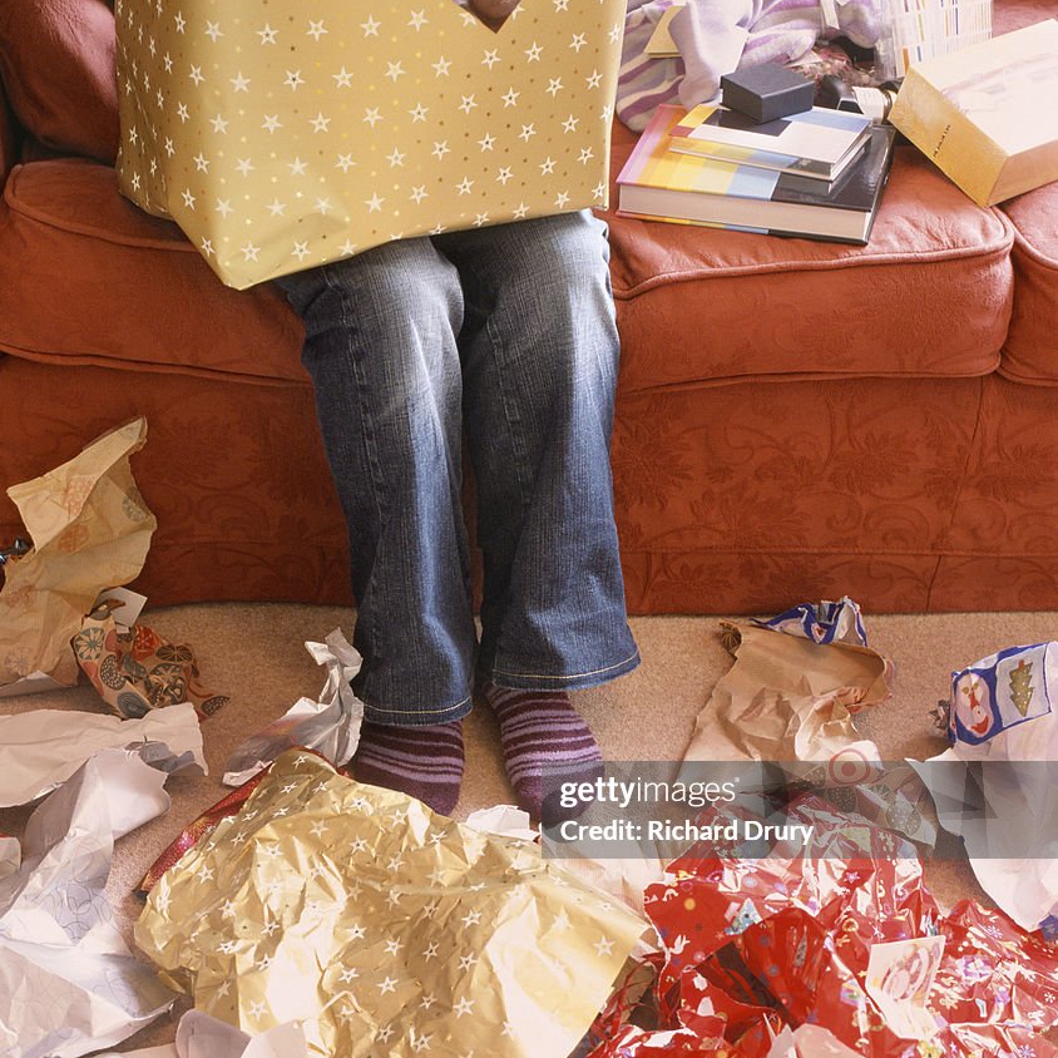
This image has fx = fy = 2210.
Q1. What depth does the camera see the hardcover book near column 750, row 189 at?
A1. roughly 207cm

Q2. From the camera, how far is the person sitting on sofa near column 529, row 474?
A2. roughly 203cm

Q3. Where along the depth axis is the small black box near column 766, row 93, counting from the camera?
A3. roughly 213cm

